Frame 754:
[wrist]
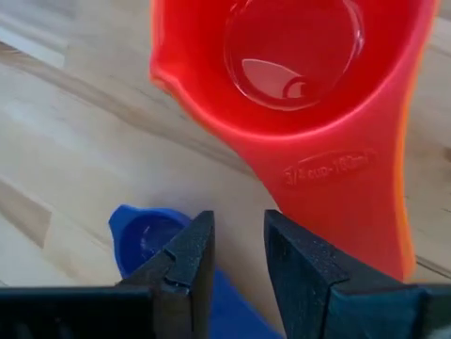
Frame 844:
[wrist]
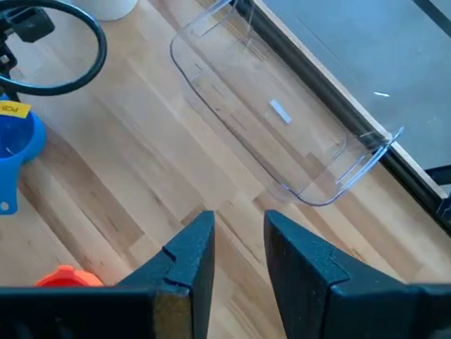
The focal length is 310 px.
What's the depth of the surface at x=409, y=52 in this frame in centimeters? 147.5
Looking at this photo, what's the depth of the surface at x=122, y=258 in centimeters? 39.1
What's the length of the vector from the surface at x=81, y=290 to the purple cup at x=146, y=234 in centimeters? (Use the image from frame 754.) 14.1
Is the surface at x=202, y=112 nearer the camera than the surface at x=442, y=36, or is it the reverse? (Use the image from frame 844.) surface at x=202, y=112
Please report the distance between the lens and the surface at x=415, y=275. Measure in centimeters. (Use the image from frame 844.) 43.4
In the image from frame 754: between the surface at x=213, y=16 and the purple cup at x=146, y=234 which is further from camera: purple cup at x=146, y=234
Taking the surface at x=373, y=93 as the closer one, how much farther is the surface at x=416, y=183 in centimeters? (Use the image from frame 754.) 5.1
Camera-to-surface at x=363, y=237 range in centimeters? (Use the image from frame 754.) 10.4
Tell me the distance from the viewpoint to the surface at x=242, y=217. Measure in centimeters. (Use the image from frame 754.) 16.6
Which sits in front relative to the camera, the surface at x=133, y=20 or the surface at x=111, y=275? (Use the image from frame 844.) surface at x=111, y=275
